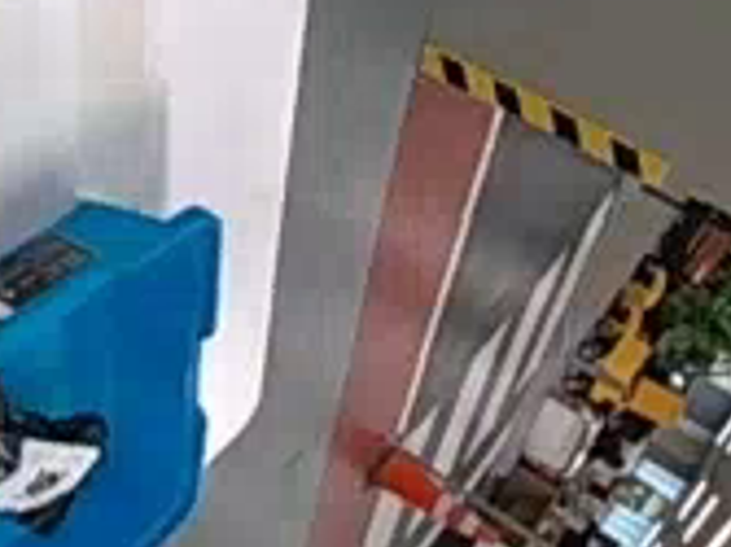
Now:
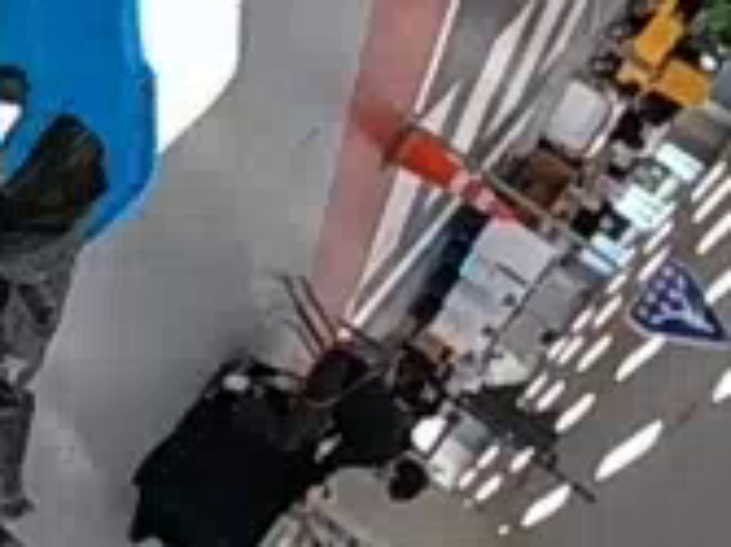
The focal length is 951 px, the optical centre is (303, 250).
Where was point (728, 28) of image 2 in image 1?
[692, 348]
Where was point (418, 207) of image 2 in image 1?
[400, 532]
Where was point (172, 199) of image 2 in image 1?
hidden
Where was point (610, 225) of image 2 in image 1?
[598, 546]
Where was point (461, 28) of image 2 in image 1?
[438, 351]
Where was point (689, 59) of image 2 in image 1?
[659, 378]
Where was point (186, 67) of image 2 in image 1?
[219, 409]
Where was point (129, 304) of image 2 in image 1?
out of view
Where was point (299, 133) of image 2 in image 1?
[285, 455]
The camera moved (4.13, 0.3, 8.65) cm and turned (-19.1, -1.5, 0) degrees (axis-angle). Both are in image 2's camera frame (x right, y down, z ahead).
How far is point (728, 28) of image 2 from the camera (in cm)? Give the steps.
Match in image 1: (692, 348)
Lens distortion: small
Without the rotation = (692, 348) rotated by (19.1, 1.5, 0) degrees = (730, 26)
Shift in x = 730 - 728 = 2 px, too small to triangulate
Estimated depth ≈ 974.0 cm
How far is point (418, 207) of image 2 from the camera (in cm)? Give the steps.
Match in image 1: (400, 532)
Lens distortion: small
Without the rotation = (400, 532) rotated by (19.1, 1.5, 0) degrees = (421, 207)
Shift in x = 421 - 418 = 3 px, too small to triangulate
Estimated depth ≈ 659.2 cm
